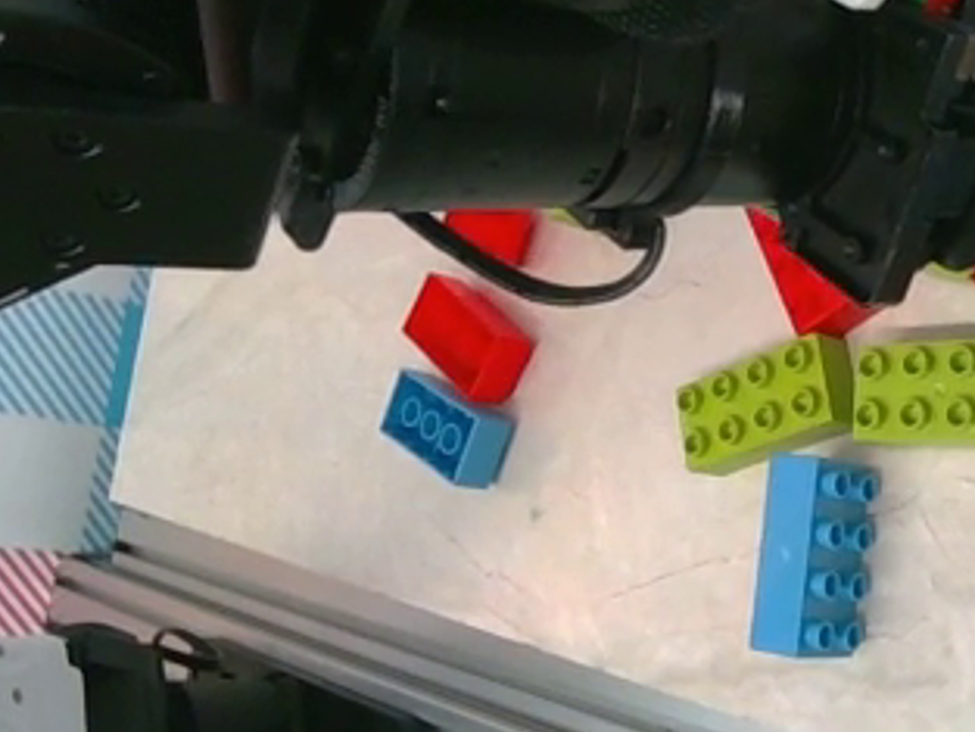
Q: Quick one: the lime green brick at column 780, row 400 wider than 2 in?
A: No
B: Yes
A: A
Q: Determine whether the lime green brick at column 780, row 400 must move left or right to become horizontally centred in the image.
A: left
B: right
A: A
